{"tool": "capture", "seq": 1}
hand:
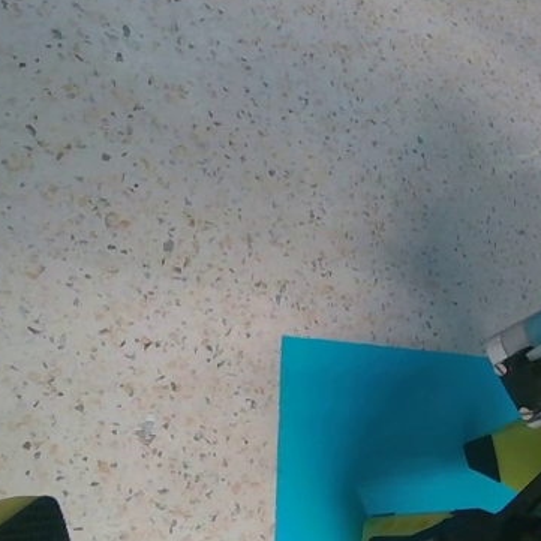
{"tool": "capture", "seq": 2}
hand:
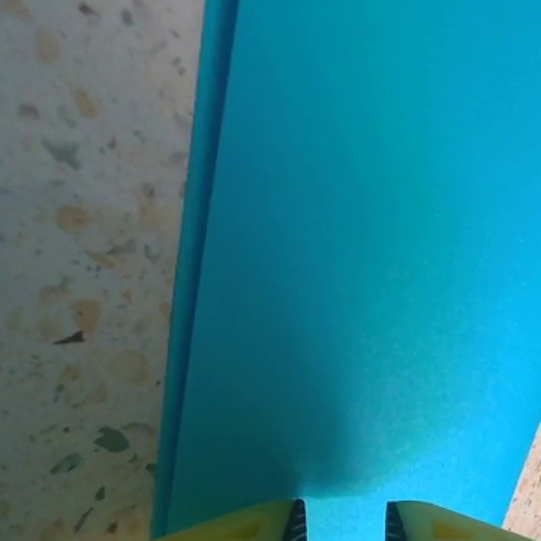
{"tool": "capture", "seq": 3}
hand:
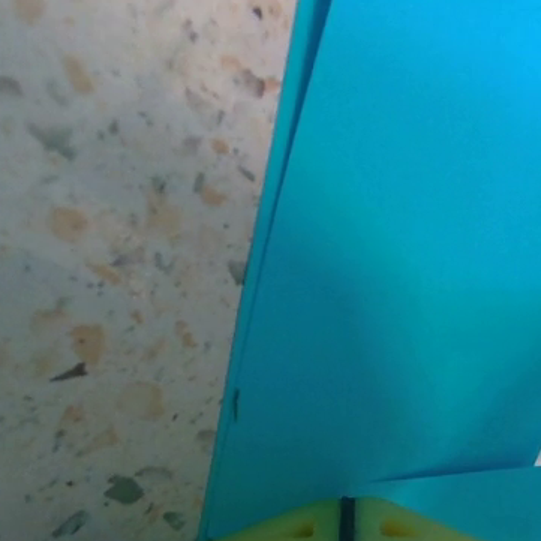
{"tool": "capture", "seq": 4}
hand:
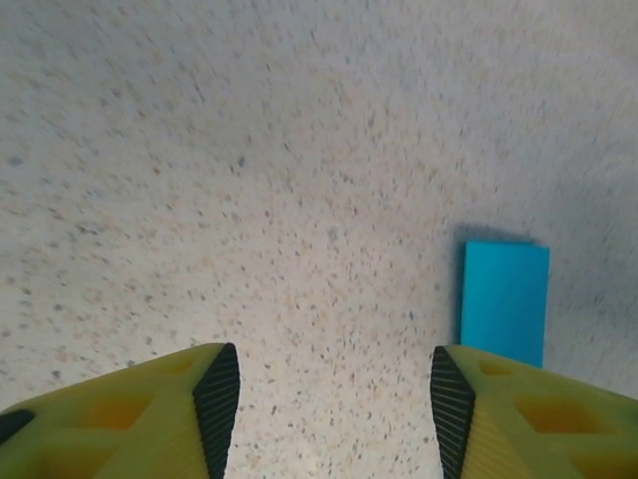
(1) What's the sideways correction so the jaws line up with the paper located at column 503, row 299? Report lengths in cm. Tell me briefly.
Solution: Looks like 10.9 centimeters right.
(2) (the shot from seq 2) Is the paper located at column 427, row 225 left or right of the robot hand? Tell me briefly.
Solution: Pretty sure it's right.
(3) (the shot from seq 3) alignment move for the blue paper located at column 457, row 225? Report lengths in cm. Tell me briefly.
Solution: Approximately 1.6 centimeters right and 4.5 centimeters up.
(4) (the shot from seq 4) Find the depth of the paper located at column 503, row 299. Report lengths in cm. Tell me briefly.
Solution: Close to 28.9 centimeters.
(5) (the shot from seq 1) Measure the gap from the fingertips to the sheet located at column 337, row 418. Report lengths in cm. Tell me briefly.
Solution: Roughly 18.3 centimeters.
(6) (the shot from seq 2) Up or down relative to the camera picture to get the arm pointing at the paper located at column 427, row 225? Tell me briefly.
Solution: It has to go up to point at the paper located at column 427, row 225.
